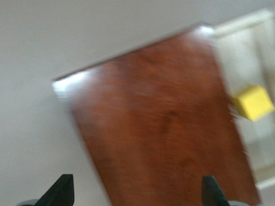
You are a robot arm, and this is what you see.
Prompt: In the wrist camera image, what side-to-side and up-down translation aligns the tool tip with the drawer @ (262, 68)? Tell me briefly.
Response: 24.6cm to the right and 11.2cm up, then it's aligned.

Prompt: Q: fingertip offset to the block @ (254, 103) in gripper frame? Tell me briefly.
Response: The block @ (254, 103) is 21.4cm to the right, 4.1cm up and 27.3cm forward.

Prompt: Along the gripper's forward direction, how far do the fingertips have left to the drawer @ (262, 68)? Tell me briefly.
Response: 30.9cm along the approach axis.

